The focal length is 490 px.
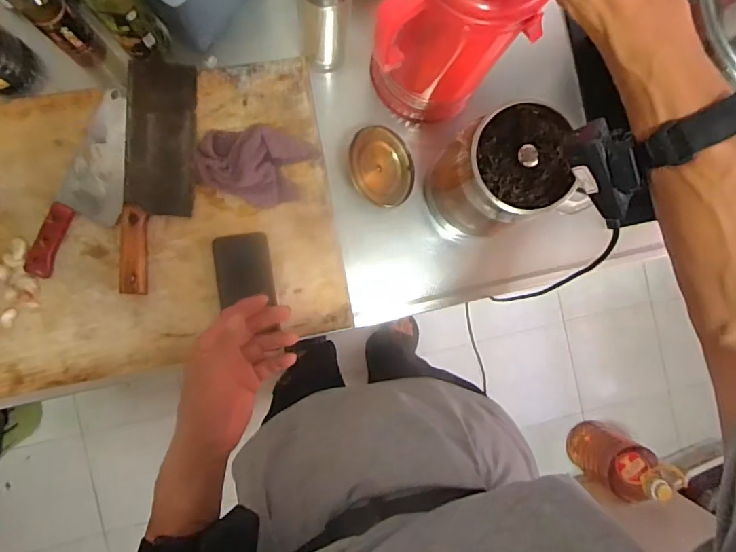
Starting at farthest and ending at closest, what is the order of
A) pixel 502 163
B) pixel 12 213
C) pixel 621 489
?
pixel 621 489 → pixel 12 213 → pixel 502 163

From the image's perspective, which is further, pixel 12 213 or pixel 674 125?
pixel 12 213

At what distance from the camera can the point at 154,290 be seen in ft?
2.292

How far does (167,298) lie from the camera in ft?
2.306

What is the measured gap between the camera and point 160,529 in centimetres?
43.1

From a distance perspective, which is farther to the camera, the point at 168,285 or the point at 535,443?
the point at 535,443

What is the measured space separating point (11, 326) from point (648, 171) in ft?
2.555

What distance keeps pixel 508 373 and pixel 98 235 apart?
4.352ft

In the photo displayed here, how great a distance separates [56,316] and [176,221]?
208 millimetres

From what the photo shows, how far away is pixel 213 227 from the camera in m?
0.713

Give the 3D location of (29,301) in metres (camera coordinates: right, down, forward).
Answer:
(-0.469, 0.036, 0.681)

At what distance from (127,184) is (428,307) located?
47.9cm

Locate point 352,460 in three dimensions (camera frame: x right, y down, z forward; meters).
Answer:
(-0.016, 0.187, 0.501)

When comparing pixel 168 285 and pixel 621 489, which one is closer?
pixel 168 285

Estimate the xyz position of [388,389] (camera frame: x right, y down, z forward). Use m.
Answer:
(0.025, 0.140, 0.608)

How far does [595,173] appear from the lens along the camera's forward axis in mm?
355

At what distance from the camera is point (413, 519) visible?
40.9 centimetres

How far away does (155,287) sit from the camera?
700mm

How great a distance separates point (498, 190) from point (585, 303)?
3.809 ft

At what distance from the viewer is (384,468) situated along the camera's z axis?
0.477 meters

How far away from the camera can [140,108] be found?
69.3 cm

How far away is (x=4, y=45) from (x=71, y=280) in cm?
32.0

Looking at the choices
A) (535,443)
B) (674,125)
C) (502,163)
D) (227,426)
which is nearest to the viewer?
(674,125)
